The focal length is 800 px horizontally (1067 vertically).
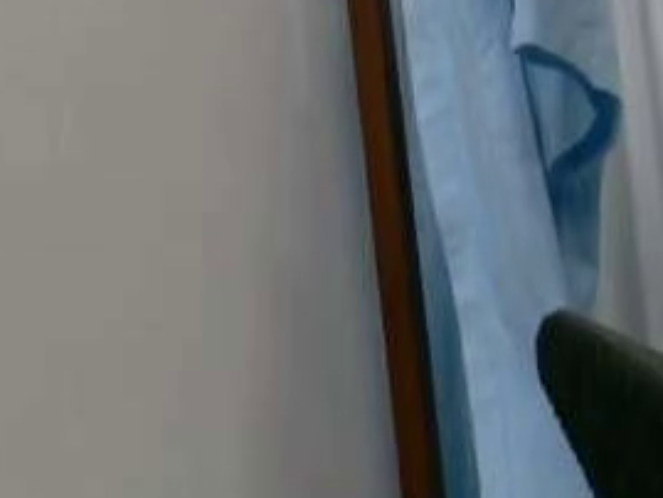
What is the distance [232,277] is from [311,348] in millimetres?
126

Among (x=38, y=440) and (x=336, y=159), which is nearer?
(x=38, y=440)

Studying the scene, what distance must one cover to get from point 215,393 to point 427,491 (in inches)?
10.25

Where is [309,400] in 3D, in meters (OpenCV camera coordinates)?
(-0.027, 0.127, 0.902)

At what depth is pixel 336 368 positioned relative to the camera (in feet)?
3.08

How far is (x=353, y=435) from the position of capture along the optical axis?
947mm

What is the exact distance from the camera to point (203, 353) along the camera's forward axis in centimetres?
79.8

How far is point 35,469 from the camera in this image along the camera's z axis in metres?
0.65

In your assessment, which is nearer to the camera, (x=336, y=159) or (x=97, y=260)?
(x=97, y=260)

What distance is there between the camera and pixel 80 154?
719 mm

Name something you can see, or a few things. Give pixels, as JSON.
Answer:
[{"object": "wooden stand pole", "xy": [375, 112]}]

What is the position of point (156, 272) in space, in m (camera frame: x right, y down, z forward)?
(-0.171, 0.017, 0.769)

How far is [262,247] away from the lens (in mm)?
880

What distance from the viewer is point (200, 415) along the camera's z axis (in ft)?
2.58

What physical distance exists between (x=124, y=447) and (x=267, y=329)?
207 millimetres

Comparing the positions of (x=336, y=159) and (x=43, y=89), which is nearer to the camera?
(x=43, y=89)

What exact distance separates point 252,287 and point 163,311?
4.74 inches

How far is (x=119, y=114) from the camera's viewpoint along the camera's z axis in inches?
29.87
